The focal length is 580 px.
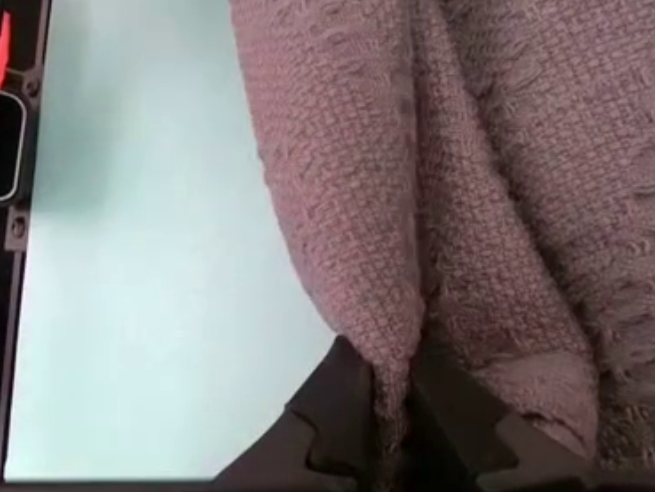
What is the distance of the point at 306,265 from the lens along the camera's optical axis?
0.353 ft

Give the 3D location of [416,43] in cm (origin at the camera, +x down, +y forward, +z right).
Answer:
(-4.3, 12.4, 1.9)

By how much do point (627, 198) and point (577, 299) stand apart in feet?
0.07

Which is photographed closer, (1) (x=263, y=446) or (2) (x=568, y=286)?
(1) (x=263, y=446)

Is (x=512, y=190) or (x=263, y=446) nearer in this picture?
(x=263, y=446)

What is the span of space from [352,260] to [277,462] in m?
0.05

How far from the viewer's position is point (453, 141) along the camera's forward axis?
119 mm

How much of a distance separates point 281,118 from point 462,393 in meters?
0.06

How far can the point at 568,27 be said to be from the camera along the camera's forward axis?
4.93 inches

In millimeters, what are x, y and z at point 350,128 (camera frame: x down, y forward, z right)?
(-22, 108, 4)

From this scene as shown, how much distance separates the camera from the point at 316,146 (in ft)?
0.36

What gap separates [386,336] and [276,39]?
2.55 inches

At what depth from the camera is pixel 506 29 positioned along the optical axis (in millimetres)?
131

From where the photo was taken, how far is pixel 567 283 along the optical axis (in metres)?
0.12

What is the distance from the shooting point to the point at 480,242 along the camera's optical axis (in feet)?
0.37

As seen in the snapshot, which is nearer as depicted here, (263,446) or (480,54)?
(263,446)

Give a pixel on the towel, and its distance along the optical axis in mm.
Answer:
(380, 327), 96 mm

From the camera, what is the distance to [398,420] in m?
0.09
